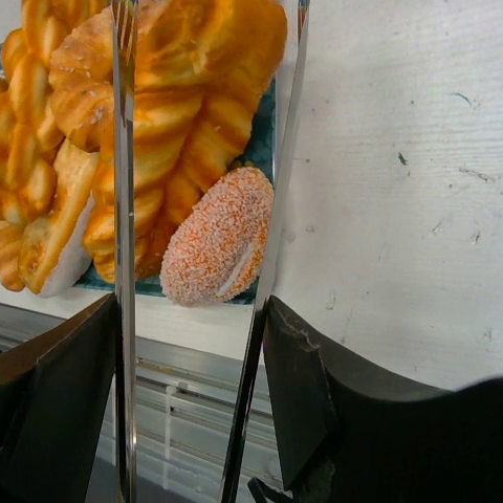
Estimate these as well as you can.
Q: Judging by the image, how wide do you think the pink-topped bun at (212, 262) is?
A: Roughly 5.7 cm
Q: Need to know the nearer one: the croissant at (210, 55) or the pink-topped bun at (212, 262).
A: The croissant
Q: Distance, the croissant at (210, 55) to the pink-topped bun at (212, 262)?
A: Roughly 12.1 cm
